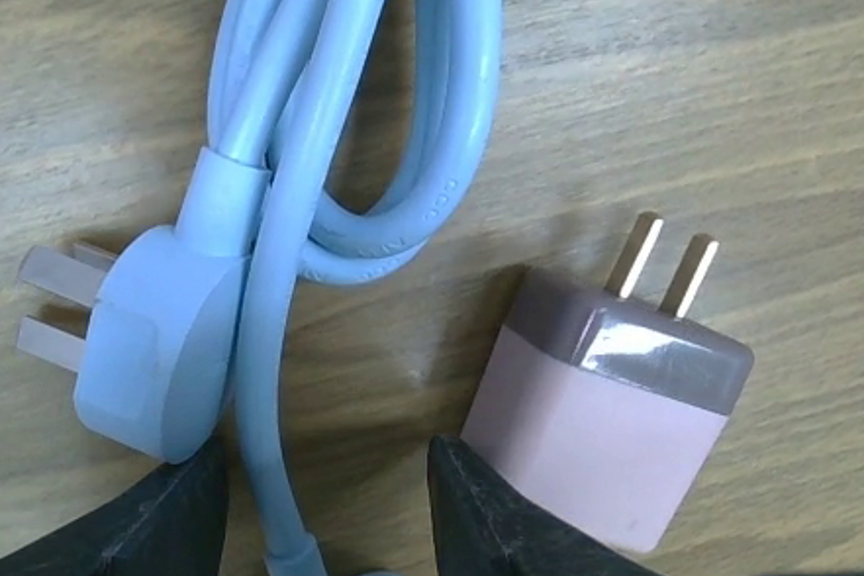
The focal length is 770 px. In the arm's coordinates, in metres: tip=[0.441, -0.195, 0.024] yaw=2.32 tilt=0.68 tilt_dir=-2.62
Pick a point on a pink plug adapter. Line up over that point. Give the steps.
Pink plug adapter: at (608, 394)
Where the gripper would land: (323, 438)
Offset right in the picture ~ 0.046 m
Offset up in the picture ~ 0.014 m
Picture right, in the arm's axes = (cos(yaw), sin(yaw)) = (cos(2.32), sin(2.32)) = (-0.681, 0.732)
Picture up, in the arm's axes = (-sin(yaw), cos(yaw)) = (-0.732, -0.681)
Move = offset right * picture right + offset up * picture up = 0.046 * (-0.681, 0.732) + 0.014 * (-0.732, -0.681) = (-0.042, 0.024) m
New position = tip + move = (0.441, -0.195) + (-0.042, 0.024) = (0.399, -0.171) m
Length of the move = sqrt((-0.042)**2 + 0.024**2) = 0.048 m
Lined up already (within 0.02 m)? 0.048 >= 0.02, so no
